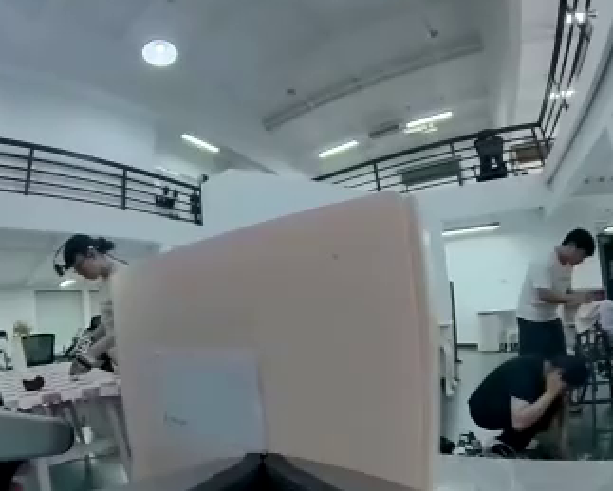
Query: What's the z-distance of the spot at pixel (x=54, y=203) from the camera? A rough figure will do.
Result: The spot at pixel (x=54, y=203) sits about 124 inches away.
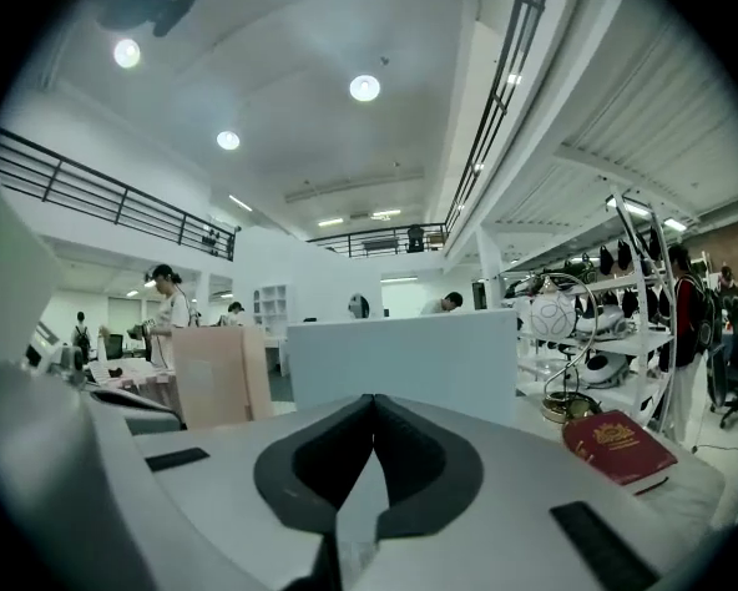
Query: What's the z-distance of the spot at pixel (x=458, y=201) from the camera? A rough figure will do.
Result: The spot at pixel (x=458, y=201) sits about 160 inches away.
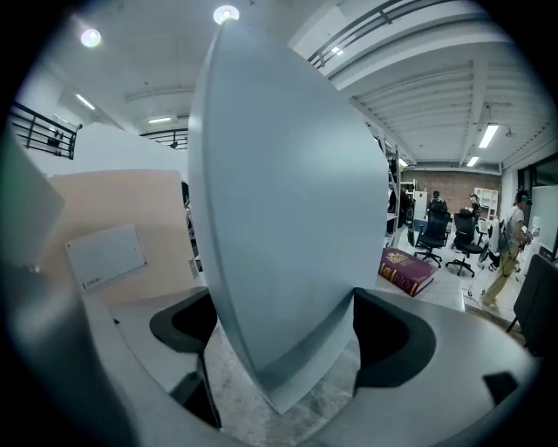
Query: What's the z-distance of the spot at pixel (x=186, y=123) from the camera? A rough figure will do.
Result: The spot at pixel (x=186, y=123) sits about 199 inches away.
